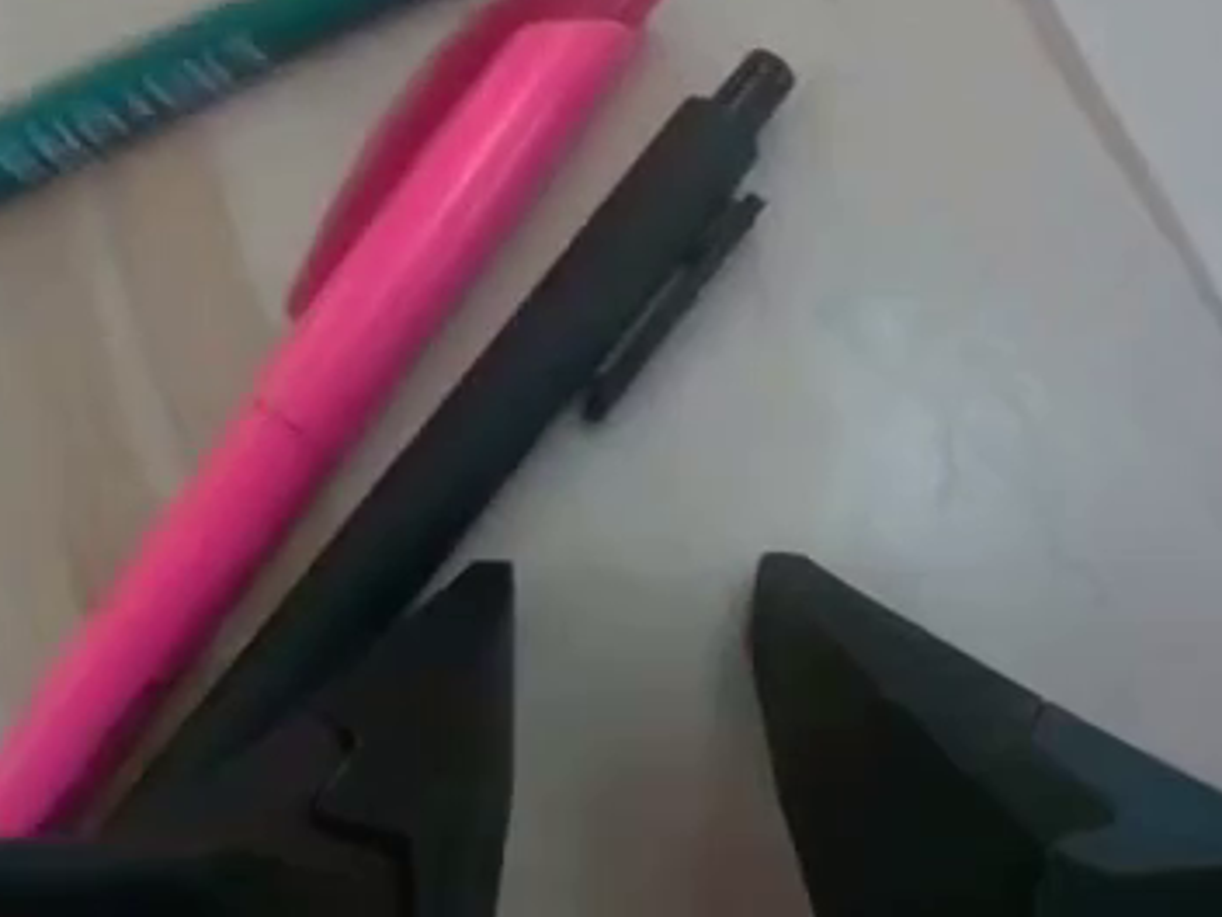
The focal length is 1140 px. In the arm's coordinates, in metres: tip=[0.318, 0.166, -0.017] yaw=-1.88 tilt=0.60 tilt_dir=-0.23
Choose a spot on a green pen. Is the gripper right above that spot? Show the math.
Green pen: at (168, 67)
Spot straight below the gripper: (642, 606)
Gap right in the picture ≈ -0.052 m
Gap up in the picture ≈ 0.059 m
Picture right, in the arm's axes = (cos(yaw), sin(yaw)) = (cos(-1.88), sin(-1.88)) = (-0.304, -0.953)
Picture up, in the arm's axes = (-sin(yaw), cos(yaw)) = (0.953, -0.304)
Move = gap right × picture right + gap up × picture up = -0.052 × (-0.304, -0.953) + 0.059 × (0.953, -0.304) = (0.072, 0.032) m
Goal = tip + move = (0.318, 0.166) + (0.072, 0.032) = (0.390, 0.198) m
Length of the move = √(0.072² + 0.032²) = 0.079 m
Lined up (within 0.02 m)? 0.079 ≥ 0.02, so no
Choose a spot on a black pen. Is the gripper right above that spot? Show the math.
Black pen: at (532, 356)
Spot straight below the gripper: (642, 606)
Gap right in the picture ≈ -0.011 m
Gap up in the picture ≈ 0.024 m
Picture right, in the arm's axes = (cos(yaw), sin(yaw)) = (cos(-1.88), sin(-1.88)) = (-0.304, -0.953)
Picture up, in the arm's axes = (-sin(yaw), cos(yaw)) = (0.953, -0.304)
Move = gap right × picture right + gap up × picture up = -0.011 × (-0.304, -0.953) + 0.024 × (0.953, -0.304) = (0.026, 0.003) m
Goal = tip + move = (0.318, 0.166) + (0.026, 0.003) = (0.344, 0.169) m
Length of the move = √(0.026² + 0.003²) = 0.026 m
Lined up (within 0.02 m)? 0.026 ≥ 0.02, so no
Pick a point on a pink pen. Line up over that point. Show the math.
Pink pen: at (328, 373)
Spot straight below the gripper: (642, 606)
Gap right in the picture ≈ -0.031 m
Gap up in the picture ≈ 0.022 m
Picture right, in the arm's axes = (cos(yaw), sin(yaw)) = (cos(-1.88), sin(-1.88)) = (-0.304, -0.953)
Picture up, in the arm's axes = (-sin(yaw), cos(yaw)) = (0.953, -0.304)
Move = gap right × picture right + gap up × picture up = -0.031 × (-0.304, -0.953) + 0.022 × (0.953, -0.304) = (0.030, 0.023) m
Goal = tip + move = (0.318, 0.166) + (0.030, 0.023) = (0.348, 0.189) m
Length of the move = √(0.030² + 0.023²) = 0.038 m
Lined up before moving (within 0.02 m)? 0.038 ≥ 0.02, so no
